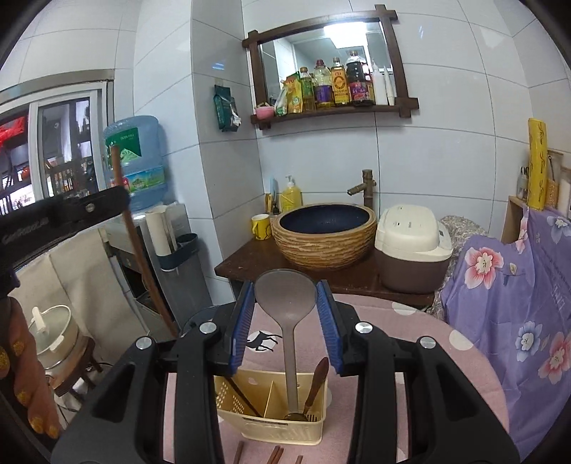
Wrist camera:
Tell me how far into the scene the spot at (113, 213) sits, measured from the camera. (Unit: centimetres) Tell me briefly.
That's 11.4 cm.
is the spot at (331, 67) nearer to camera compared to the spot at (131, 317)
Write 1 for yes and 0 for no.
1
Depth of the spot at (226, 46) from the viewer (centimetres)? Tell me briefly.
Somewhere near 74.8 cm.
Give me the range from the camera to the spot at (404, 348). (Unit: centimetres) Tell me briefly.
Approximately 6.7 cm.
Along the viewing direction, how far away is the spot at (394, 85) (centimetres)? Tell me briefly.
Depth: 68.7 cm.
